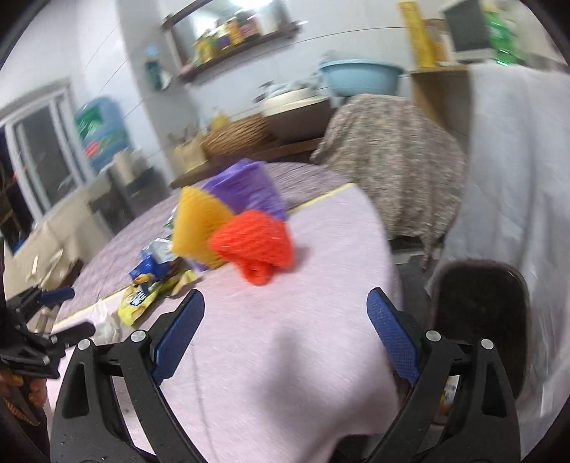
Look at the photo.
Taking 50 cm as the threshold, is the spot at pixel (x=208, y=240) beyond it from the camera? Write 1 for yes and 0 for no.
0
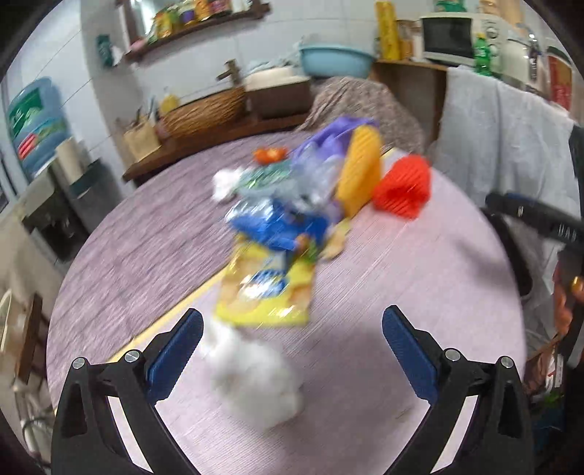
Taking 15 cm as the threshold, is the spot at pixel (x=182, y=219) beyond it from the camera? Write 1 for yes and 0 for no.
1
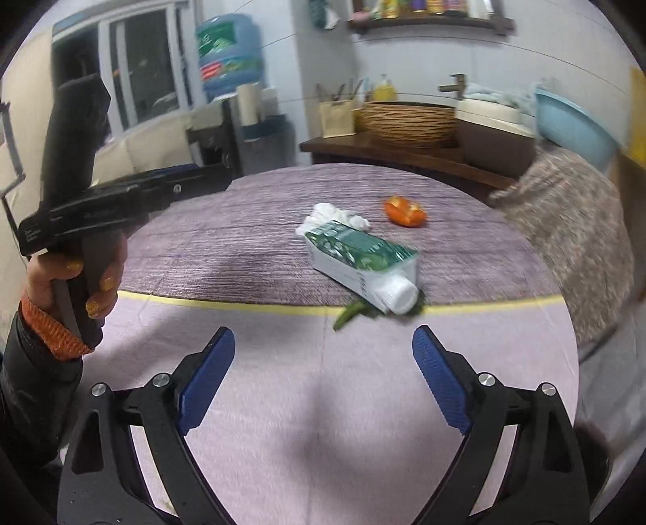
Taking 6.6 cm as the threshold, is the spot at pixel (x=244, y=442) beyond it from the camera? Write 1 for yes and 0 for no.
1
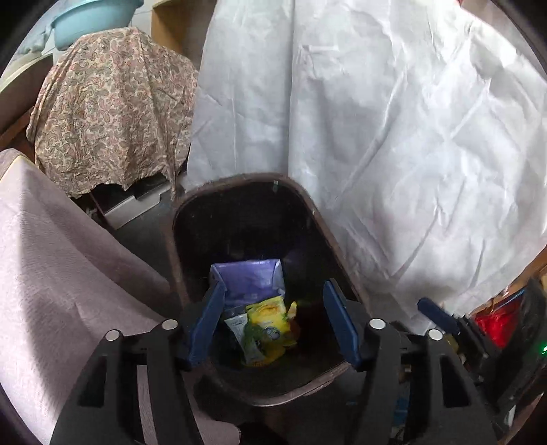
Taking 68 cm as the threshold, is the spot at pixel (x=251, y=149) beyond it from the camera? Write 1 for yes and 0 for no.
0
